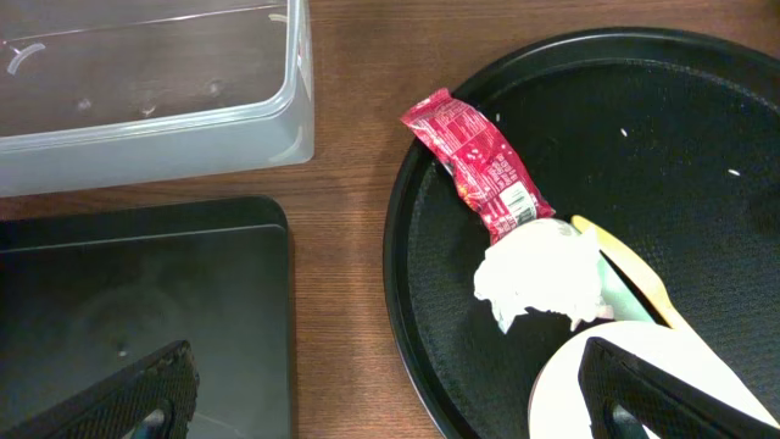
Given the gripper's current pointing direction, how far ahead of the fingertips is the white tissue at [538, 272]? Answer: 137mm from the fingertips.
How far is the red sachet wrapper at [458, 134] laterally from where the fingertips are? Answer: 47mm right or so.
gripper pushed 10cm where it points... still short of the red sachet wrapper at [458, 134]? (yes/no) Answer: yes
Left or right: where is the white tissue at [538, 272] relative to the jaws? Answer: Right!
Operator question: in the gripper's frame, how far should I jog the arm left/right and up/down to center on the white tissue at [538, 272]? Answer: The gripper should go 92mm right and 66mm down.
